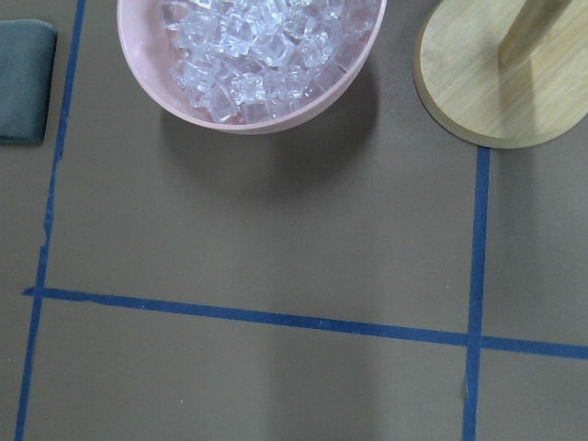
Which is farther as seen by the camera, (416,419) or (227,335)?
(227,335)

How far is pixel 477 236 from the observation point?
0.348 m

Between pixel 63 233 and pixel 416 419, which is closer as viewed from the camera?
pixel 416 419

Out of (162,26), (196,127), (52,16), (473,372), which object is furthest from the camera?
(52,16)

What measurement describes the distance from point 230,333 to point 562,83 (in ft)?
1.132

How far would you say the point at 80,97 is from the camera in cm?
43.1

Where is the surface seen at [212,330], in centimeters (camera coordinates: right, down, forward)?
(-7.4, 10.0, 38.1)

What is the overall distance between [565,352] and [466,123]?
196 mm

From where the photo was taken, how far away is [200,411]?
37.5 centimetres

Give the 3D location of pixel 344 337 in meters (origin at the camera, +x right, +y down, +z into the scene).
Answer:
(0.041, 0.100, 0.359)

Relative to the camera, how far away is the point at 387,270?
35.8 centimetres

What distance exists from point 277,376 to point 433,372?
130 mm

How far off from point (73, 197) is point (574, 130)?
45.6 centimetres

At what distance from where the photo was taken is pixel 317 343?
0.363 metres

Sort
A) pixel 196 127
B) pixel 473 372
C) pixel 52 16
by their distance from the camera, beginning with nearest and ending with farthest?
1. pixel 473 372
2. pixel 196 127
3. pixel 52 16

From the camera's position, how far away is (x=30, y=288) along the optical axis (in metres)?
0.419

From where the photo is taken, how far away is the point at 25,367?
0.411m

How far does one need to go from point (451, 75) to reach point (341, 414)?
29.7 centimetres

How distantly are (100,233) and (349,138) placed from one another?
0.254m

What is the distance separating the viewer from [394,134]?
0.369m

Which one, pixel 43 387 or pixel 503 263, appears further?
pixel 43 387

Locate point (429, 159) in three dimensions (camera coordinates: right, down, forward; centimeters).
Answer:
(11.4, -5.1, 36.2)

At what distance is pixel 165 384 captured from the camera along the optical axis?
38.3 cm
